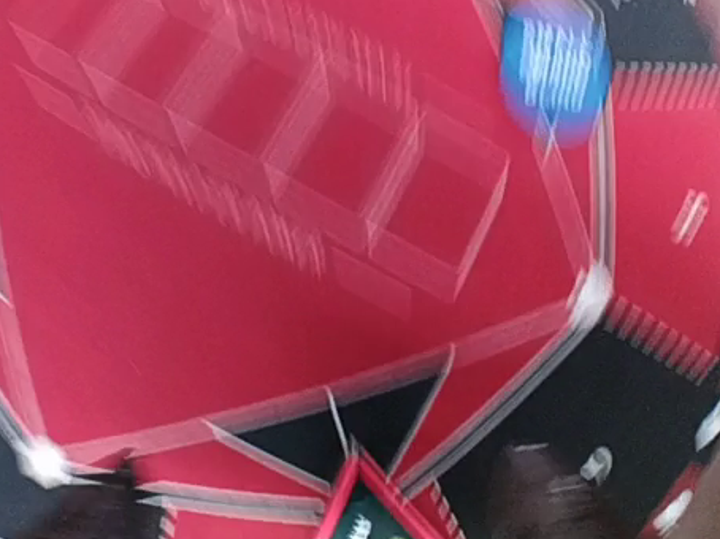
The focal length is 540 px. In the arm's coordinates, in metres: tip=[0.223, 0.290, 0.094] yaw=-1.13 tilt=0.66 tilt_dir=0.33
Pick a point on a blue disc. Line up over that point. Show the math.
Blue disc: pixel (555, 57)
Where the gripper would land: (309, 418)
Error right in the image: about 0.097 m
Error up in the image: about 0.131 m
Image right, in the arm's axes = (cos(yaw), sin(yaw)) = (cos(-1.13), sin(-1.13)) = (0.427, -0.904)
Image up, in the arm's axes = (-sin(yaw), cos(yaw)) = (0.904, 0.427)
Move = error right * image right + error up * image up = 0.097 * (0.427, -0.904) + 0.131 * (0.904, 0.427) = (0.160, -0.032) m
Goal = tip + move = (0.223, 0.290) + (0.160, -0.032) = (0.383, 0.258) m
Distance to move = sqrt(0.160^2 + (-0.032)^2) = 0.163 m
Lined up before moving (within 0.02 m)? 0.163 >= 0.02, so no
